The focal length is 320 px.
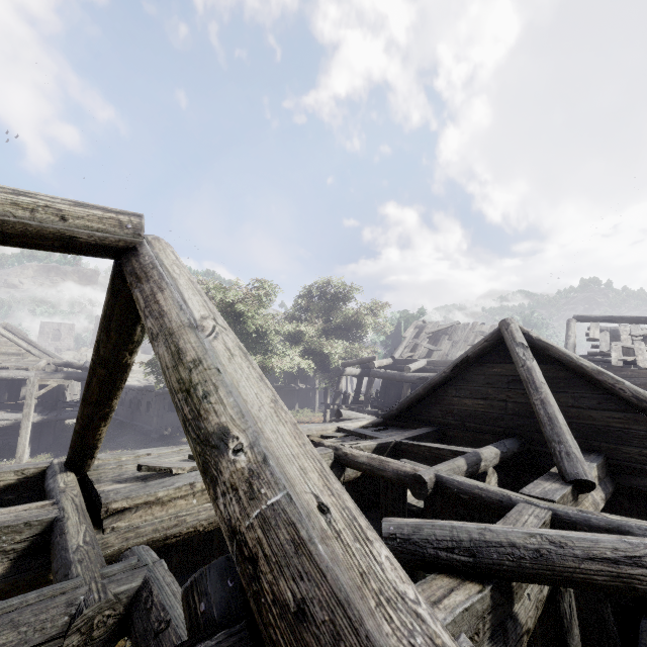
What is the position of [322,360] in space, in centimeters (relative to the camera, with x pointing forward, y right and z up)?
(2411, -4, -275)

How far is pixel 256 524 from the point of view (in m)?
1.02

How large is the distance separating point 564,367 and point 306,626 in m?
9.46

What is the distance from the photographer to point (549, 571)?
2.83 meters

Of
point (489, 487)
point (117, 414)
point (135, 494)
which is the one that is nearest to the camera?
point (135, 494)

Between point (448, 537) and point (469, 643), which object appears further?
point (448, 537)

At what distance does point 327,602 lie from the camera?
848 millimetres

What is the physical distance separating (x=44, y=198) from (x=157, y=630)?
10.8 ft

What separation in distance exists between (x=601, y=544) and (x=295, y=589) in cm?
347

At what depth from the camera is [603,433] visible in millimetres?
7441

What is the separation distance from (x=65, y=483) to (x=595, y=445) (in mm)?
10558

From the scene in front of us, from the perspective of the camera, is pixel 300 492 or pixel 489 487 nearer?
pixel 300 492

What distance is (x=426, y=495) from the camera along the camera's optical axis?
18.0 ft

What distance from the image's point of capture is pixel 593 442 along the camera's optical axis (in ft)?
24.7

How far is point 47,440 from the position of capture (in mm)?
19922

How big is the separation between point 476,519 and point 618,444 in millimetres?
3640

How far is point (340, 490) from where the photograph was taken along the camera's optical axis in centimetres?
117

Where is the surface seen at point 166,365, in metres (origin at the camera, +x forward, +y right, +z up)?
(1.71, -0.83, -0.22)

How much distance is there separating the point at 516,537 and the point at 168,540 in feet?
15.2

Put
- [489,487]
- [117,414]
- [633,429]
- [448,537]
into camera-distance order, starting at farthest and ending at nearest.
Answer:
[117,414] → [633,429] → [489,487] → [448,537]

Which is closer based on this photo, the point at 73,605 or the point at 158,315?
the point at 158,315

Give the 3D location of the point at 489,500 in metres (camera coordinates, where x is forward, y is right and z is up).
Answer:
(4.94, 2.54, -2.71)

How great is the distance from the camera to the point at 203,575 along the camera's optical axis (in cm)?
123
